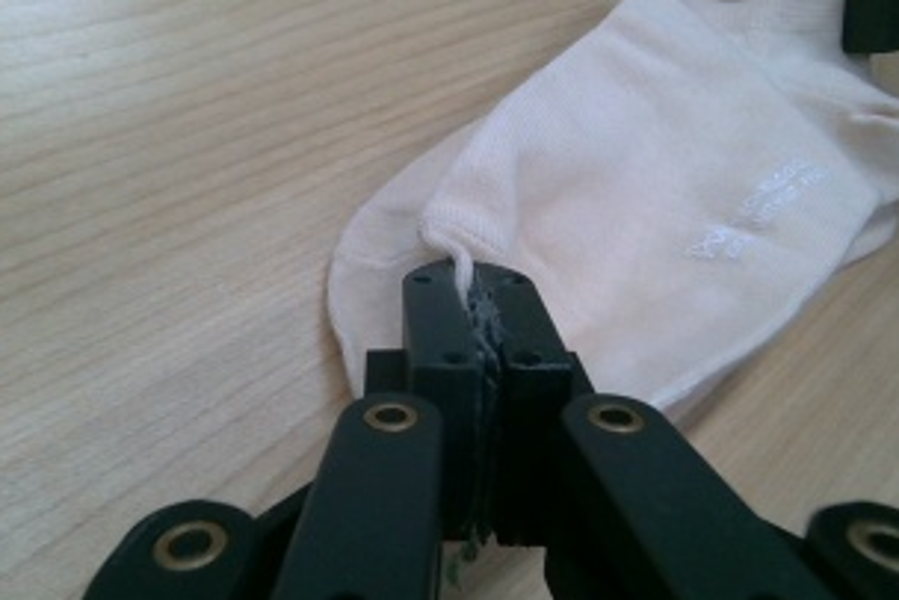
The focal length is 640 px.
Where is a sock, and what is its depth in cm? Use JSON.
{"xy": [693, 166], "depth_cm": 15.6}
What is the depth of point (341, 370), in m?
0.12
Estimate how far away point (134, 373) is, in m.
0.10
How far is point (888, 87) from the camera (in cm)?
23.4
